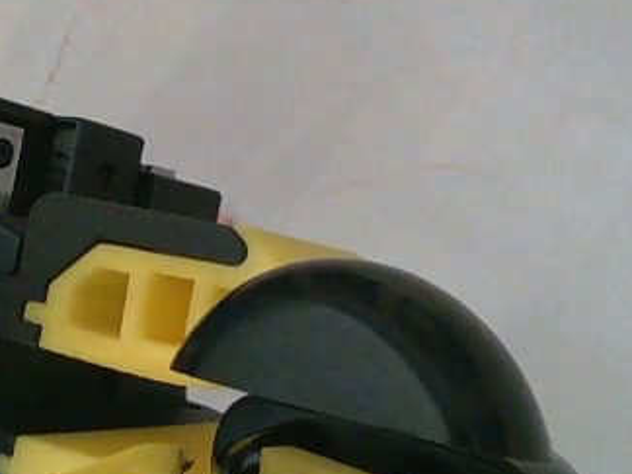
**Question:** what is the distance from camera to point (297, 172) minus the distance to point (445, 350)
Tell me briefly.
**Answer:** Around 0.258 meters deeper.

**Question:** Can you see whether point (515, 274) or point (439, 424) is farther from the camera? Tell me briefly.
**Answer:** I'd go with point (515, 274).

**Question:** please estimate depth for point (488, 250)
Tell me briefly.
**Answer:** Looks like 0.286 meters.

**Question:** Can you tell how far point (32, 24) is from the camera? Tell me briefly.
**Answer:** It's roughly 0.476 meters from the lens.

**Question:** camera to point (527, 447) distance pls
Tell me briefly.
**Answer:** Point (527, 447) sits about 0.080 meters away.

